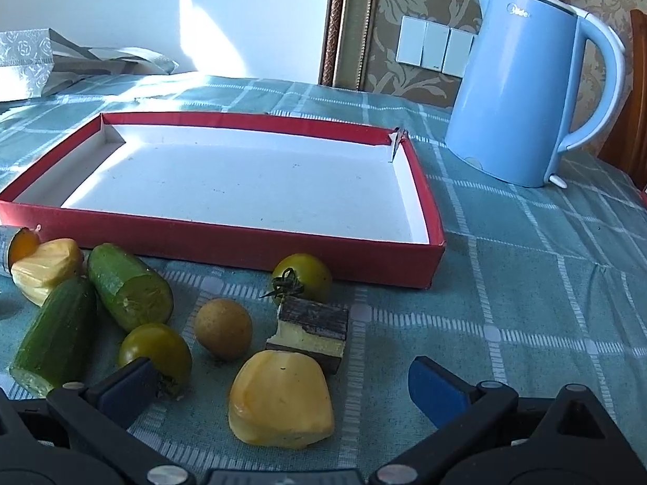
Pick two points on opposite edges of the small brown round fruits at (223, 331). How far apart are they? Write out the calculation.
Real size ~ 2.8 cm
Edge pixels: (206, 349), (245, 308)
Size in the image = sqrt((245 - 206)**2 + (349 - 308)**2) = 57 px
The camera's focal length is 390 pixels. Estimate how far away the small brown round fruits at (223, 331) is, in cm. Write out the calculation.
Depth = focal length * real size / size in the image = 390 * 2.8 / 57 = 19.2 cm
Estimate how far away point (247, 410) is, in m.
0.150
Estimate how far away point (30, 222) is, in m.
0.234
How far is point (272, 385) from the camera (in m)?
0.158
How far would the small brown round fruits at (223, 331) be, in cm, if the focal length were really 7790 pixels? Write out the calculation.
Depth = focal length * real size / size in the image = 7790 * 2.8 / 57 = 382.7 cm
